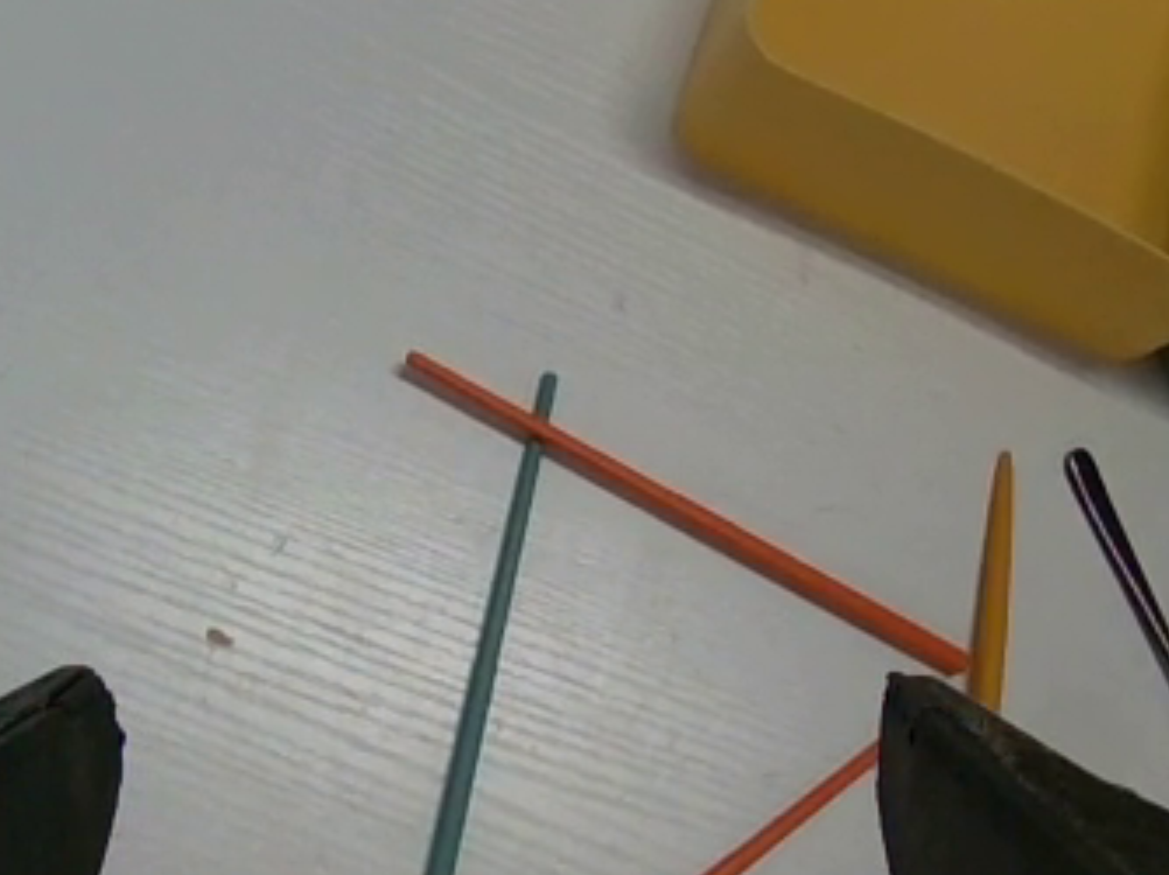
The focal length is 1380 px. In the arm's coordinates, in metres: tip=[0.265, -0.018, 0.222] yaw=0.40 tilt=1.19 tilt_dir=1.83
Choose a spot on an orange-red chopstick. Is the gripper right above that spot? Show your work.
Orange-red chopstick: at (502, 411)
Spot straight below the gripper: (252, 837)
Error right in the picture ≈ 0.060 m
Error up in the picture ≈ 0.117 m
Picture right, in the arm's axes = (cos(yaw), sin(yaw)) = (cos(0.40), sin(0.40)) = (0.921, 0.389)
Picture up, in the arm's axes = (-sin(yaw), cos(yaw)) = (-0.389, 0.921)
Move = error right · picture right + error up · picture up = 0.060 · (0.921, 0.389) + 0.117 · (-0.389, 0.921) = (0.010, 0.131) m
Goal = tip + move = (0.265, -0.018) + (0.010, 0.131) = (0.275, 0.113) m
Length of the move = √(0.010² + 0.131²) = 0.131 m
Lined up (within 0.02 m)? 0.131 ≥ 0.02, so no
